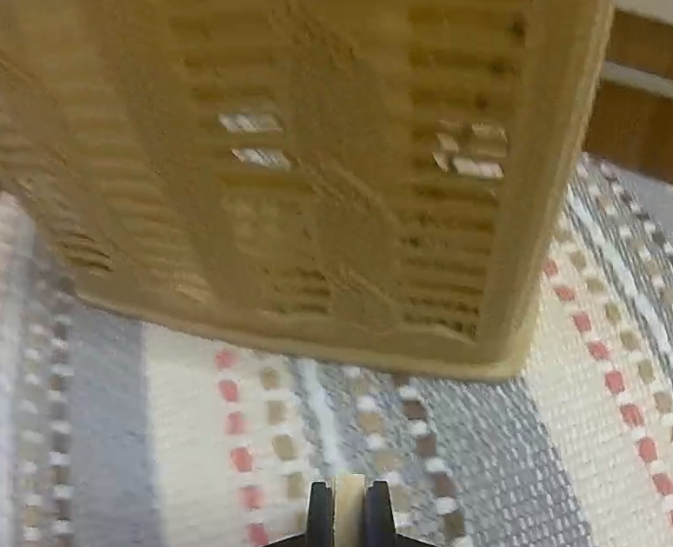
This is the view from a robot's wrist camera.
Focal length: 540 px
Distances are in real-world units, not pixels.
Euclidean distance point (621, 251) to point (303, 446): 154 millimeters
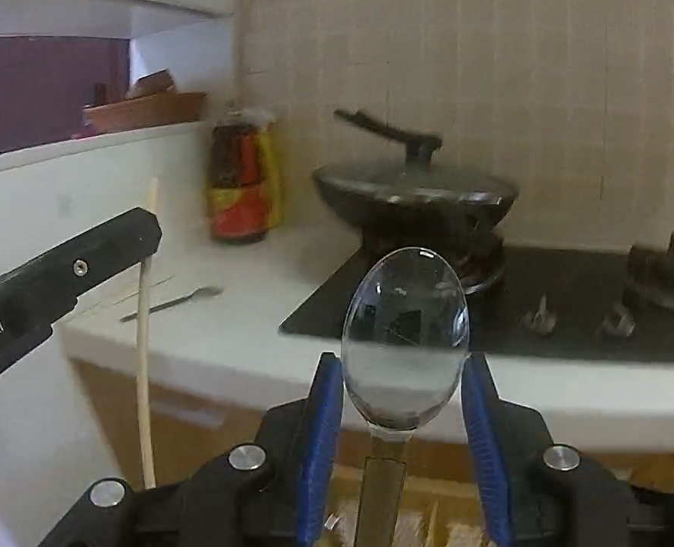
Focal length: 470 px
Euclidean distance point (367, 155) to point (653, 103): 610 millimeters
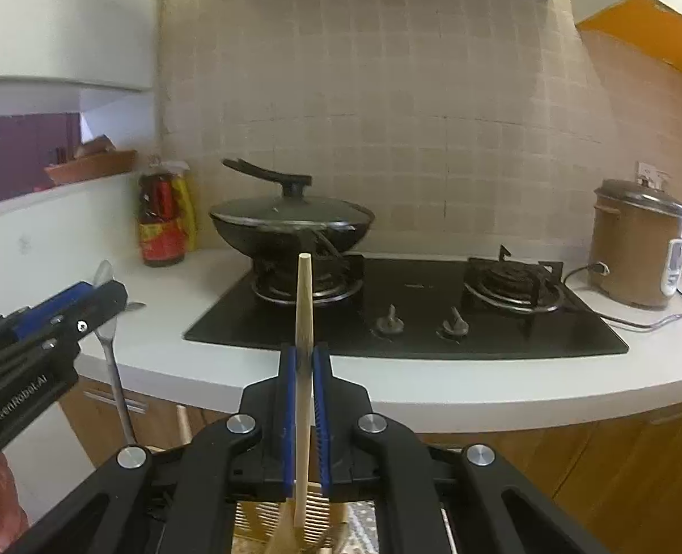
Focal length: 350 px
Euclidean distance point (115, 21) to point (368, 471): 1027 millimeters
